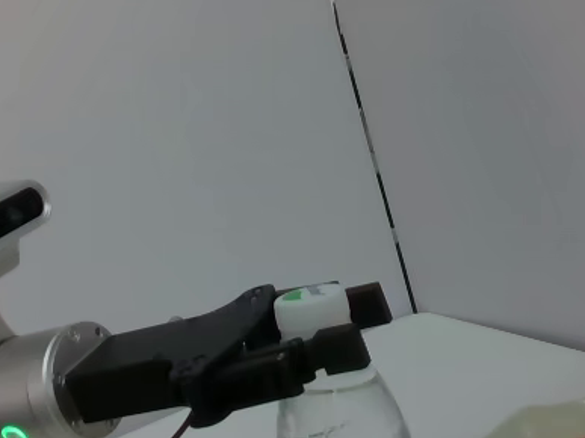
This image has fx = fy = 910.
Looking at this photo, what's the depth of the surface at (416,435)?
26.9 in
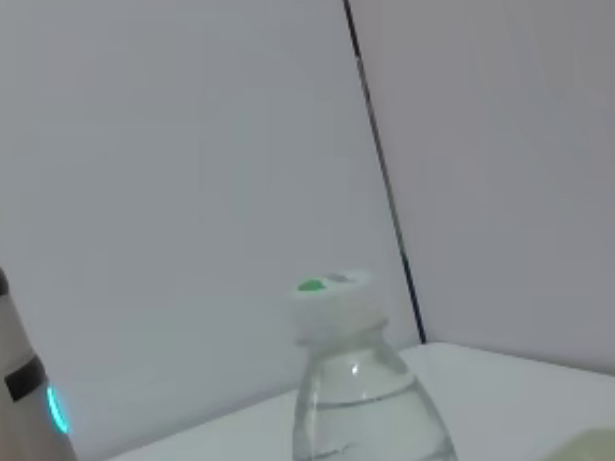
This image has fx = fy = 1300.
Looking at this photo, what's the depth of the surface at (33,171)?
35.4 in
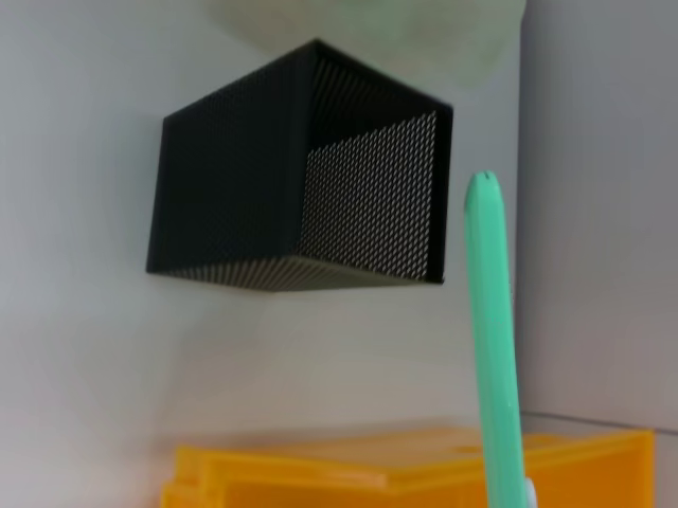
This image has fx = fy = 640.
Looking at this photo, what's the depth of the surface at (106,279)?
10.5 in
